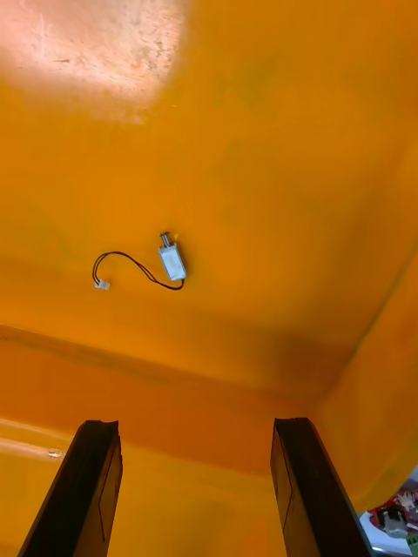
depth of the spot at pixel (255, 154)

Depth: 18.4 cm.

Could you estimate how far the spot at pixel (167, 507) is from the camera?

About 30.9 cm.

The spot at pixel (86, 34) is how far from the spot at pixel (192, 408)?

The distance is about 21.7 cm.

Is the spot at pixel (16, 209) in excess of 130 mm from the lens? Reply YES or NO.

YES

